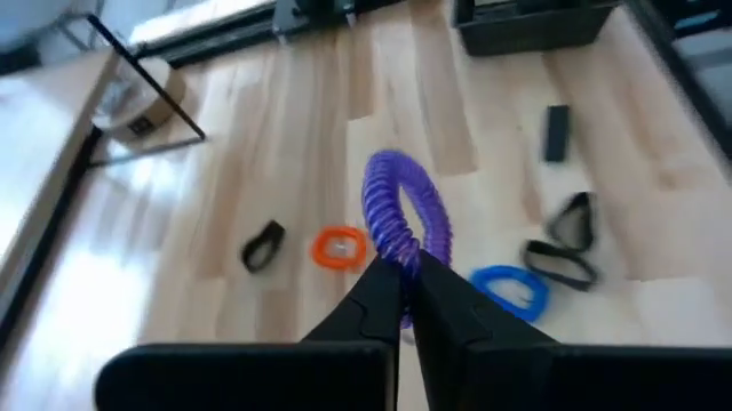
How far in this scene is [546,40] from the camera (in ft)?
1.266

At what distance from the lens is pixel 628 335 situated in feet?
0.831

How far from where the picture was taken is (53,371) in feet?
1.268

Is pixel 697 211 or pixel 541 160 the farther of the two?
pixel 541 160

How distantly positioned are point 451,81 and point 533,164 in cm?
14.5

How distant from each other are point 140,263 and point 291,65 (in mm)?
326

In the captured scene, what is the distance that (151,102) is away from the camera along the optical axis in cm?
53.2

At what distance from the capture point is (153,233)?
17.46 inches

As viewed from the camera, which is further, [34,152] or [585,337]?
[34,152]

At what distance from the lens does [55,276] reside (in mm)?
458

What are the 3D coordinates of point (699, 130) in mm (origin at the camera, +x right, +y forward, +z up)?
(278, 308, 66)

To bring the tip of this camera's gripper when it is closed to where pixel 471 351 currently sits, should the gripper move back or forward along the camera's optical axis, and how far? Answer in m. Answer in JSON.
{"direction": "back", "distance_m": 0.053}

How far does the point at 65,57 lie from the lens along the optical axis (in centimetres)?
41.4

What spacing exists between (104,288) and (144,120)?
247 millimetres

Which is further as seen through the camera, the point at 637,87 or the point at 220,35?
the point at 220,35

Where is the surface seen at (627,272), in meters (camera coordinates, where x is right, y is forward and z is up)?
(0.192, 0.272, -0.047)

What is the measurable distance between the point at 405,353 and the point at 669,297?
19.2 centimetres

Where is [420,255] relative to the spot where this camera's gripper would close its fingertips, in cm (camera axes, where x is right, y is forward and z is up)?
(0.4, -0.9, 0.7)

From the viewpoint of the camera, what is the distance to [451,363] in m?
0.066

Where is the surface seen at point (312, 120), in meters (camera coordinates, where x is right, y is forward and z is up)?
(-0.068, 0.457, 0.109)

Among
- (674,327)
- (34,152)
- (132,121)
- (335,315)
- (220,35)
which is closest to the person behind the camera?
(335,315)

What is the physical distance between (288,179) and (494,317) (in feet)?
1.227

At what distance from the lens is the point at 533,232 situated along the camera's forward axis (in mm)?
308

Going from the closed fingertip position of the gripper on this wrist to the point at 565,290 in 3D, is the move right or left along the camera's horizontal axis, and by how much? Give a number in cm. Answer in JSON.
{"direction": "right", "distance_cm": 13.9}

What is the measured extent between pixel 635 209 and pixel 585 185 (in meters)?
0.041

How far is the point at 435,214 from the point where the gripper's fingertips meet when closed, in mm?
27

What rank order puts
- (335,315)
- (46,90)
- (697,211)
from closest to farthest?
1. (335,315)
2. (697,211)
3. (46,90)
